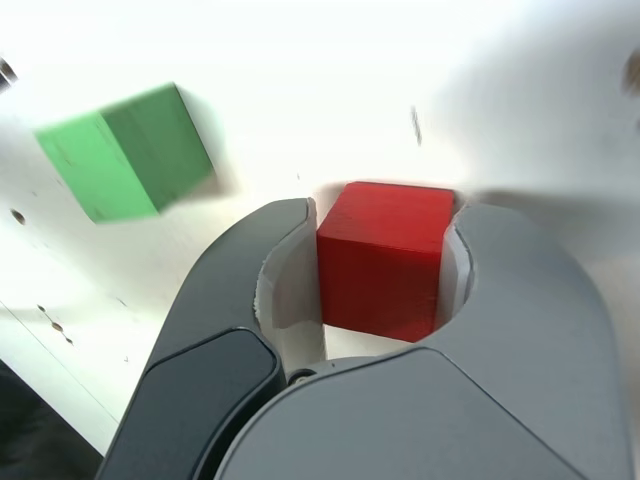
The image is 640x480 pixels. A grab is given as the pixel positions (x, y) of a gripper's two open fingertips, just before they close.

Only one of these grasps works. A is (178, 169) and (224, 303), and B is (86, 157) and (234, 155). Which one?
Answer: B

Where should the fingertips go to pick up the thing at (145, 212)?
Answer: [[104, 48], [182, 223]]

